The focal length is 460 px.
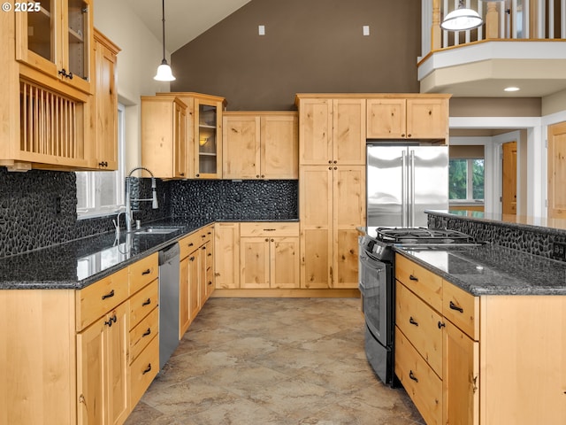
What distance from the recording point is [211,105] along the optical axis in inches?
215

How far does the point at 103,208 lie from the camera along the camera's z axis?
399cm

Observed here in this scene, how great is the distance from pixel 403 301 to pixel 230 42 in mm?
4475

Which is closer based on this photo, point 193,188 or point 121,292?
point 121,292

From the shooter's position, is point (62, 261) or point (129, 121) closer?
point (62, 261)

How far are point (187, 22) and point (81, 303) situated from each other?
178 inches

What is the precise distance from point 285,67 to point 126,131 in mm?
2318

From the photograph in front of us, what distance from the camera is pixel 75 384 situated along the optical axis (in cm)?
172

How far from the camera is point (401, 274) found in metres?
2.65

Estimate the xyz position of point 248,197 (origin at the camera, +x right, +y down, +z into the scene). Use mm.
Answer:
(-440, -200, 5957)

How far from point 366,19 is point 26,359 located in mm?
5616

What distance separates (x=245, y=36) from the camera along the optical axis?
234 inches

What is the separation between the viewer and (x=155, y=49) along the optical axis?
5293 millimetres

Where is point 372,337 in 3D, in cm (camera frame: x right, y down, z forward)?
(61, 85, 313)

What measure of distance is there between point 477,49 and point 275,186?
9.14 feet

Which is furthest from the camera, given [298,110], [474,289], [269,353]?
[298,110]

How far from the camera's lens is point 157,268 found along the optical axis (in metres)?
2.88

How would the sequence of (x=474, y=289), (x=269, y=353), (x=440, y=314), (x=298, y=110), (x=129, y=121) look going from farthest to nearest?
(x=298, y=110) → (x=129, y=121) → (x=269, y=353) → (x=440, y=314) → (x=474, y=289)

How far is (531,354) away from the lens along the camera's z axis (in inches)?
63.7

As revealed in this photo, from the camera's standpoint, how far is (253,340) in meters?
3.82

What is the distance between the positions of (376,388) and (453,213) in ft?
4.85

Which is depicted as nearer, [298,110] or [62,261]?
[62,261]

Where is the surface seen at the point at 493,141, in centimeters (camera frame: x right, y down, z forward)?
(374, -126, 816)
